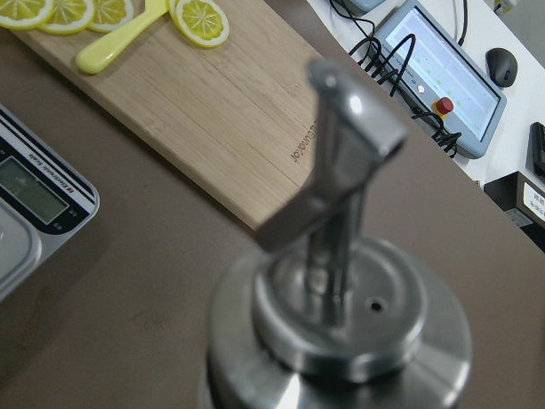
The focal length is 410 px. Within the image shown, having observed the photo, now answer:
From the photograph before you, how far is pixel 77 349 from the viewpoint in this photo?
0.982 ft

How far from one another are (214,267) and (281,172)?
117mm

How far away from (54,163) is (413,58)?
0.66m

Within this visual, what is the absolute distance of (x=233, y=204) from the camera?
1.251ft

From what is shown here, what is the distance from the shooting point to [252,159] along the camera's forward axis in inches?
15.87

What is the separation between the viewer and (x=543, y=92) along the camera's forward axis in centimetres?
101.6

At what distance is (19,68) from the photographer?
34.3cm

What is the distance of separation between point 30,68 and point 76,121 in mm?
58

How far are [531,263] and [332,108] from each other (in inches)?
23.93

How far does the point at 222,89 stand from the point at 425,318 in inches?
12.63

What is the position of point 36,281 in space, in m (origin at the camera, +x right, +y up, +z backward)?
(-0.172, -0.056, -0.300)

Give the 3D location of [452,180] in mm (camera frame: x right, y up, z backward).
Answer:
(250, 34, -569)

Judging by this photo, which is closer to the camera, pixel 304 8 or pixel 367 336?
pixel 367 336

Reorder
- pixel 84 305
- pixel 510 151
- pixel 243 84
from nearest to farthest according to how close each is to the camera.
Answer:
1. pixel 84 305
2. pixel 243 84
3. pixel 510 151

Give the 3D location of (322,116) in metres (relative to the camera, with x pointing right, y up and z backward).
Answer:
(0.014, 0.025, -0.117)

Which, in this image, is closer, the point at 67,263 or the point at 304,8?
the point at 67,263

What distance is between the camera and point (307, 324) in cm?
14.7

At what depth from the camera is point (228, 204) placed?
385 mm

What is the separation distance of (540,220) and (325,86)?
741mm

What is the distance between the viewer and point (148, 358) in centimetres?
32.0

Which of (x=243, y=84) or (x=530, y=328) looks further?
(x=530, y=328)

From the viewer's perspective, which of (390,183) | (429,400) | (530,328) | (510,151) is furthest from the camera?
(510,151)

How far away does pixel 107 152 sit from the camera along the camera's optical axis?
1.165 ft
